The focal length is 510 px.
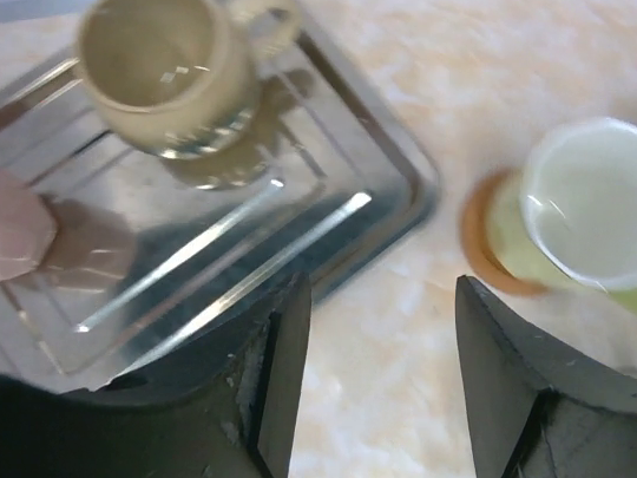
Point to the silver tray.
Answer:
[224, 235]

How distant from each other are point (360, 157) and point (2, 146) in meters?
0.256

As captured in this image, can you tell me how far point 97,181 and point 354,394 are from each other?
0.234m

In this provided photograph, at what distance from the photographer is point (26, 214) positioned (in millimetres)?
334

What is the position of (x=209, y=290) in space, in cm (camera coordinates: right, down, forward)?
(-7.3, 3.5, 36.0)

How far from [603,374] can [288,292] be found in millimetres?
74

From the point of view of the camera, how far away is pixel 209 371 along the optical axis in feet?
0.269

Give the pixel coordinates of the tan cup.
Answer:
[165,64]

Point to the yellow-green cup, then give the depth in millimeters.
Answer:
(608, 205), 251 millimeters

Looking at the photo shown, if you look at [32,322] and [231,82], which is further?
[32,322]

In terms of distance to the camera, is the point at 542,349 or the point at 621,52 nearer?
the point at 542,349

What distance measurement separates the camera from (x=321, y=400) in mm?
345

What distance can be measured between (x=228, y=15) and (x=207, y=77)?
0.042 metres

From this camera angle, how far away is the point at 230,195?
1.210 ft

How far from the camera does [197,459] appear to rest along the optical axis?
0.063 metres

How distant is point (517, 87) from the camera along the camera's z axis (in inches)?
14.24

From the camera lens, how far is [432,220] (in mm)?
354

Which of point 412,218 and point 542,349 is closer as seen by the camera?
point 542,349

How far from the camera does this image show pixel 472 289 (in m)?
0.124

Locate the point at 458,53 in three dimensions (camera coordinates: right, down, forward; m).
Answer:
(0.105, -0.140, 0.370)
